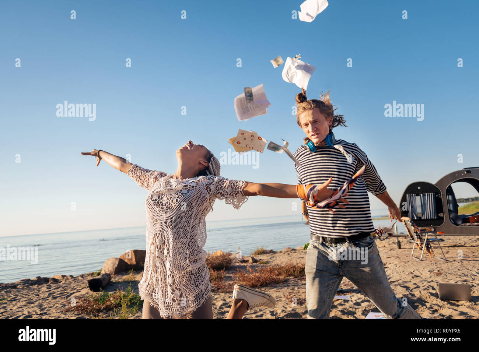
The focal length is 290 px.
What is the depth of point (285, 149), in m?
2.266
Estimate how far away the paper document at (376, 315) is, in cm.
401.8
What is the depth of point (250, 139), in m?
2.459
